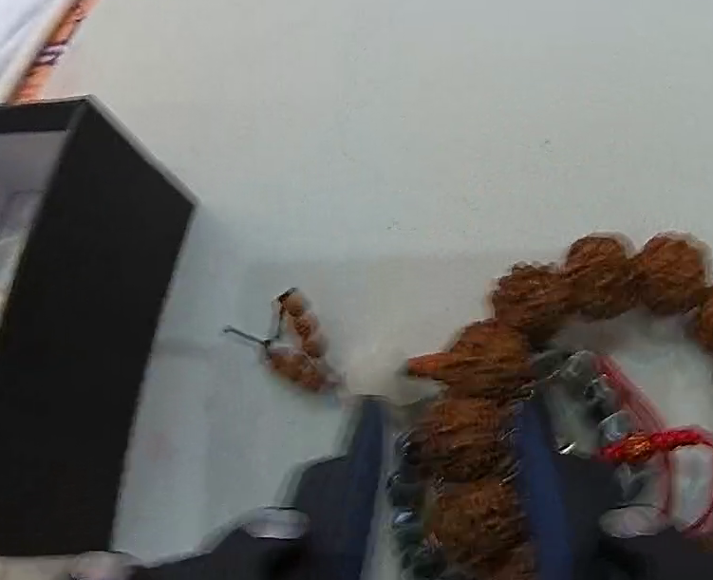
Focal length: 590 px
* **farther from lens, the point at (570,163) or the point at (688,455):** point at (570,163)
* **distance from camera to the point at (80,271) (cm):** 13.9
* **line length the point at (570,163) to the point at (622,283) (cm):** 4.4
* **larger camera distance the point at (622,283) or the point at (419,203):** point at (419,203)
